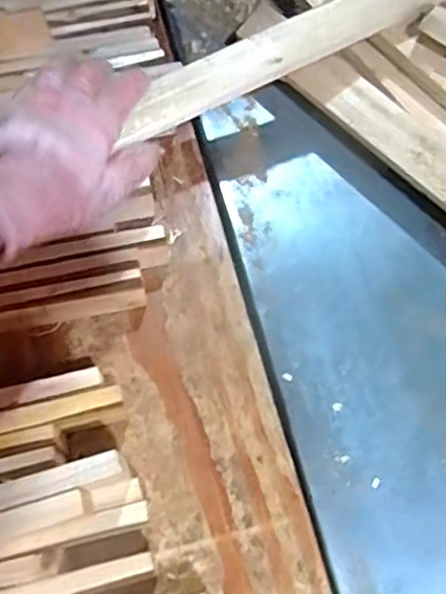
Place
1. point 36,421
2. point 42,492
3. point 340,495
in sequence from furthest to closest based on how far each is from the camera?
point 340,495 > point 36,421 > point 42,492

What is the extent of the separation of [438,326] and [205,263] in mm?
201

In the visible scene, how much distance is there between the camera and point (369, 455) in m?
0.454

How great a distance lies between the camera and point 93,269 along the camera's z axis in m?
0.442

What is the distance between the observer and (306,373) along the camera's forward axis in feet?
1.543

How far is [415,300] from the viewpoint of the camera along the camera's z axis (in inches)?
19.89

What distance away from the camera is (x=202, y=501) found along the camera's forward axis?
1.368 feet

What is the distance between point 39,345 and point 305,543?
24.6 centimetres

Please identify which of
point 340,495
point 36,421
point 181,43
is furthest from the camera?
point 181,43

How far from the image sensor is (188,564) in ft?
1.322

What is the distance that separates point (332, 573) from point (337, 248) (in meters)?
0.258

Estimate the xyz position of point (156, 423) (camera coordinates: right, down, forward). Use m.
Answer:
(-0.050, 0.096, 0.439)

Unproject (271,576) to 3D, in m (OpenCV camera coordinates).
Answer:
(0.033, 0.192, 0.400)

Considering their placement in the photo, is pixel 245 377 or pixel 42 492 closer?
pixel 42 492

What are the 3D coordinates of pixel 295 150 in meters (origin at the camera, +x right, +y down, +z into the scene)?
(0.067, -0.136, 0.551)

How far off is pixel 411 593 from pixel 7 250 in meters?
0.360

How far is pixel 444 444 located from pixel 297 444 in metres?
0.115

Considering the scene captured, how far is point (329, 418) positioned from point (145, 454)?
0.145 meters

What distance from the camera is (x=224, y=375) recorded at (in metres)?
0.454

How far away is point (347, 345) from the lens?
48.4 cm

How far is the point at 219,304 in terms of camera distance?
0.475m

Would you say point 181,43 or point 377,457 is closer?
point 377,457

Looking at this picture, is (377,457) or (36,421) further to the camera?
(377,457)
